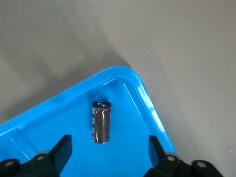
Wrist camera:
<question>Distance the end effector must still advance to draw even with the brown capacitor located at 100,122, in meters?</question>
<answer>Approximately 0.048 m</answer>
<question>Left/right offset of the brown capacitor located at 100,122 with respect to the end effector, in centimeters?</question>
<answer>Left 1.7 cm</answer>
